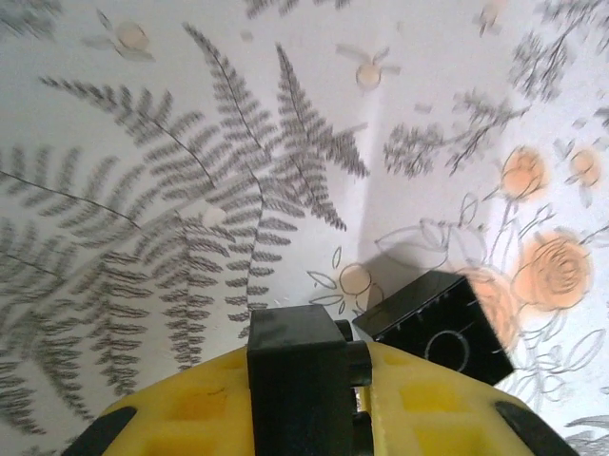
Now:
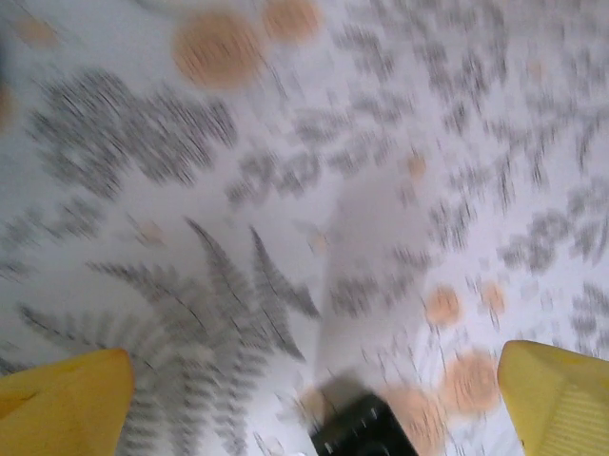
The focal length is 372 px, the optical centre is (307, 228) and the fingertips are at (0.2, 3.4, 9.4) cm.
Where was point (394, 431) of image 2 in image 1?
[474, 316]
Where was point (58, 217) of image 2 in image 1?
out of view
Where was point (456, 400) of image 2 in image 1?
[531, 290]
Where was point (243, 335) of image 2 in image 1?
[264, 192]
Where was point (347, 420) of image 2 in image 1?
[406, 302]
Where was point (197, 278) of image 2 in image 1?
[200, 108]
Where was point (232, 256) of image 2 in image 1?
[250, 82]
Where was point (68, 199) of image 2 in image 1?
out of view
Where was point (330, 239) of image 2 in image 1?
[384, 73]
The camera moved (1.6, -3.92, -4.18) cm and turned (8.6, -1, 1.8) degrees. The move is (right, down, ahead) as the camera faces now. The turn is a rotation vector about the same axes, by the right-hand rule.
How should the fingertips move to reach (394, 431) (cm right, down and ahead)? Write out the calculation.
Match in image 1: (474, 316)
Lens distortion: small
Without the rotation = (474, 316) rotated by (-8.6, 1, -1.8) degrees = (494, 373)
Disparity in x = 494 - 394 = 100 px
Pixels from centre = 494 - 307 = 187 px
Depth = (focal length * move right - pixels from centre * move ahead) / disparity = (372 * 1.6 - 187 * (-4.18)) / 100 = (595.2 - (-781.66)) / 100 = 1376.86 / 100 = 13.8 cm
Right of the camera = (x - centre x) * depth / focal length = (394 - 307) * 13.8 / 372 = 3.2 cm
Down from the camera = (y - centre y) * depth / focal length = (431 - 228) * 13.8 / 372 = 7.5 cm
From the fingertips = (right, down, depth) - fingertips = (3.2, 7.5, 13.8) - (0.2, 3.4, 9.4) = (3.0, 4.1, 4.4) cm
Between the fingers? no
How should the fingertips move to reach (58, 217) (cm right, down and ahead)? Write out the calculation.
Match in image 1: out of view, so can't triangulate
Depth by eye ≈ 15.3 cm
Right of the camera ≈ -10.4 cm
Down from the camera ≈ -0.5 cm
From the fingertips = (right, down, depth) - fingertips = (-10.4, -0.5, 15.3) - (0.2, 3.4, 9.4) = (-10.6, -3.9, 5.9) cm
Between the fingers? no
